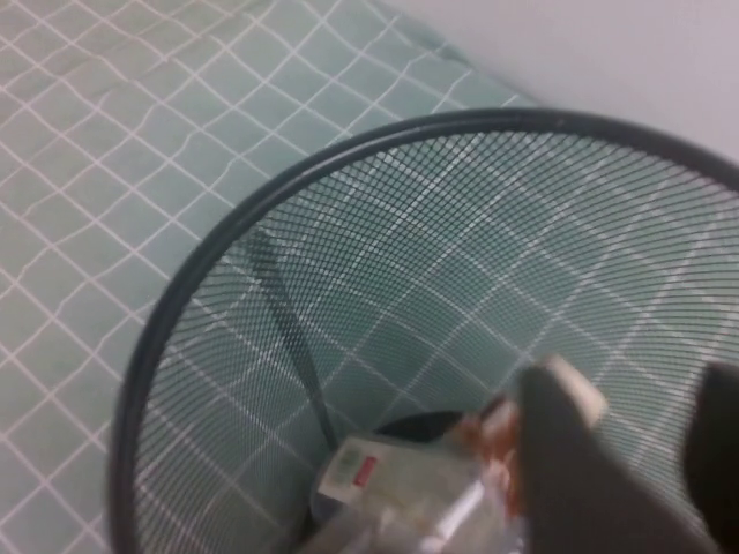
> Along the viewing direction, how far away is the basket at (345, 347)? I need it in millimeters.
502
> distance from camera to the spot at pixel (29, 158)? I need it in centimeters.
60.5
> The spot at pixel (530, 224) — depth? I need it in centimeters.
54.7
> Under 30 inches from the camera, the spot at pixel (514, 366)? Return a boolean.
True
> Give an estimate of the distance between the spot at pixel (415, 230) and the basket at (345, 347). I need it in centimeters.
11.4
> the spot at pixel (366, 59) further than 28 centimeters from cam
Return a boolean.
True
